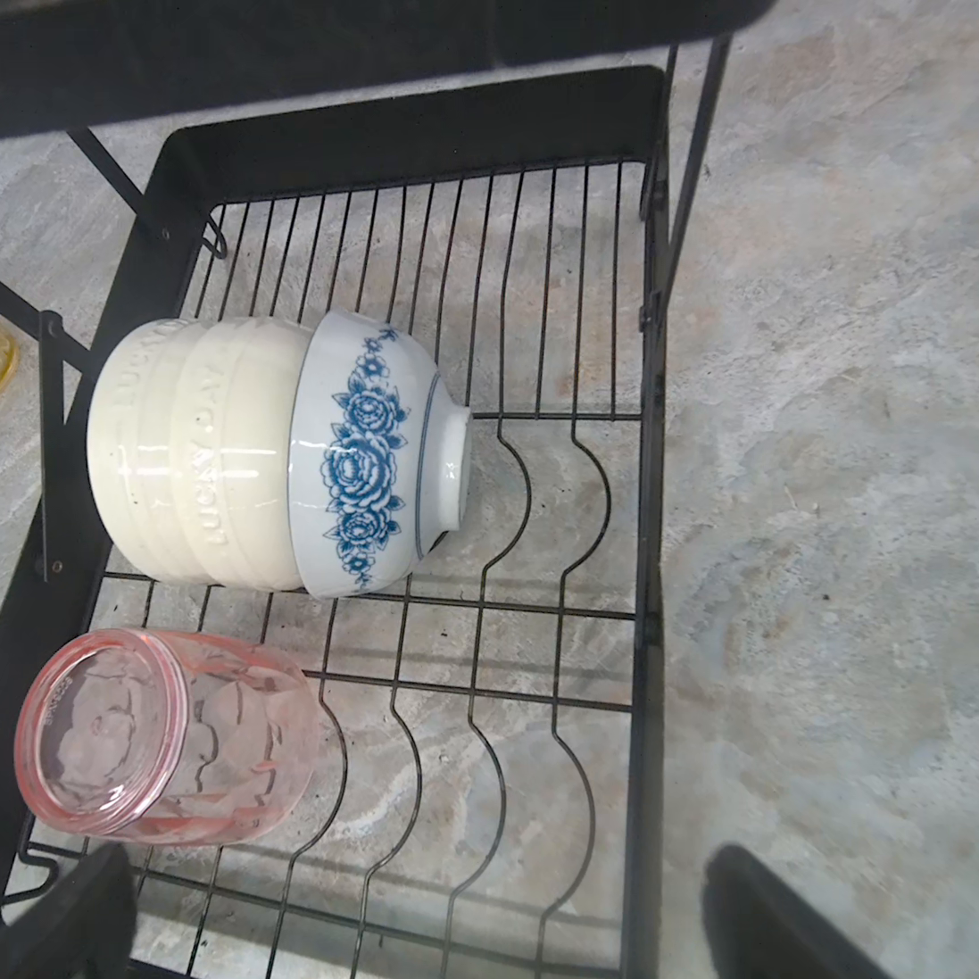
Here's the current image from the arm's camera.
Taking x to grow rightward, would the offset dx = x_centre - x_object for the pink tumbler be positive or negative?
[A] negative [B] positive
[B]
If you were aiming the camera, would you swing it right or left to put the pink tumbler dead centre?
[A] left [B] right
[A]
